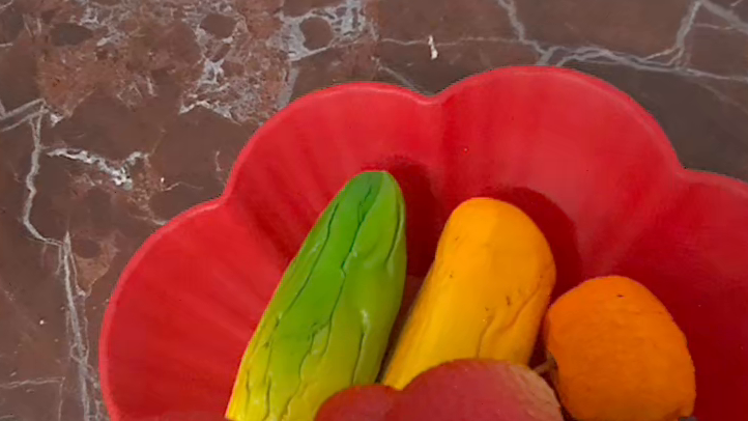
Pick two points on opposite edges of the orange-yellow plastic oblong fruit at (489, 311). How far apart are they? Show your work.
Physical size ≈ 4.2 cm
Edge pixels: (423, 283), (538, 332)
Size in pixels = √((538 − 423)² + (332 − 283)²) = 125 px
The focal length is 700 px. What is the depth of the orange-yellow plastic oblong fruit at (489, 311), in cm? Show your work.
Depth = focal length × physical size / size in pixels = 700 × 4.2 / 125 = 23.5 cm
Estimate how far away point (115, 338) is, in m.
0.263
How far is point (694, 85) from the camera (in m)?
0.292
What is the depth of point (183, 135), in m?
0.351
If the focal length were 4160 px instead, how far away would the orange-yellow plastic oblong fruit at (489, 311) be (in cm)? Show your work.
Depth = focal length × physical size / size in pixels = 4160 × 4.2 / 125 = 139.8 cm
